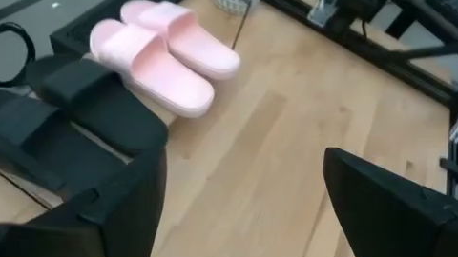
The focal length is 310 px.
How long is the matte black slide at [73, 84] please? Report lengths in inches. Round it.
Somewhere around 9 inches.

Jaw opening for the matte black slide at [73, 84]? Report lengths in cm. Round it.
roughly 9 centimeters

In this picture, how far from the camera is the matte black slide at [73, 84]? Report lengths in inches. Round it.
17 inches from the camera.

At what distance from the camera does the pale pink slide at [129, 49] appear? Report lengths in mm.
I'd estimate 487 millimeters.

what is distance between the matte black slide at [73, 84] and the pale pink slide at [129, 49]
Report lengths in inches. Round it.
It's about 4 inches.

